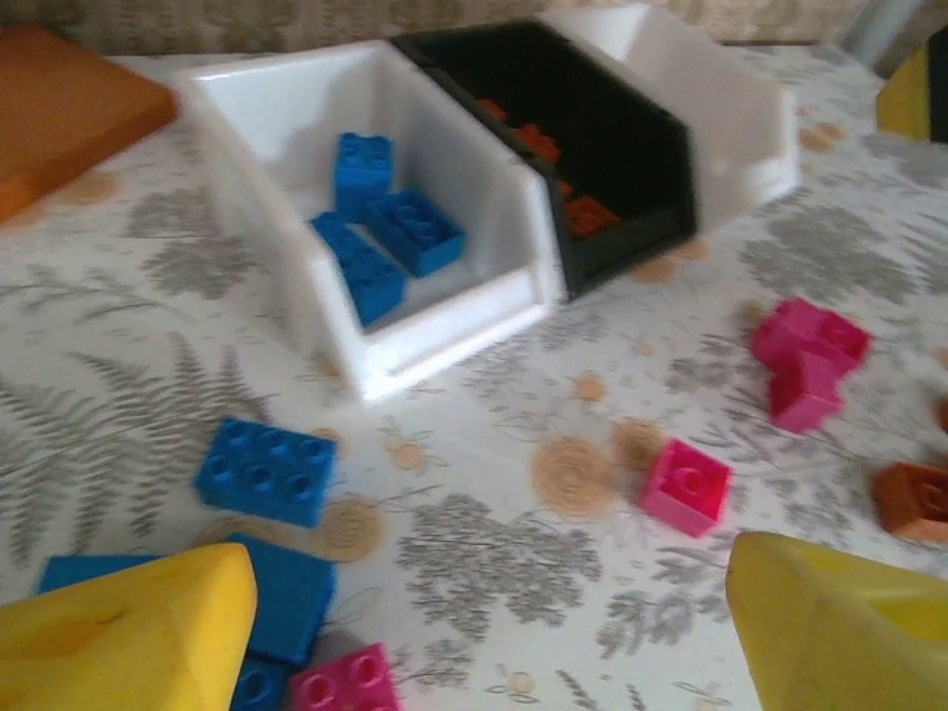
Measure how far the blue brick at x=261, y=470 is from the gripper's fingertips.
6.1 inches
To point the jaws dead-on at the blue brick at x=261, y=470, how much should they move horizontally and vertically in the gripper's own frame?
Left 3.4 inches / down 2.6 inches
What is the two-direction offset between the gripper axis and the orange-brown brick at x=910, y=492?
Right 8.1 inches / down 4.2 inches
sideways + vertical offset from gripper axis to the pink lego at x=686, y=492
Right 3.5 inches / down 3.6 inches
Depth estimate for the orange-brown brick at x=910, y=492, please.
10.8 inches
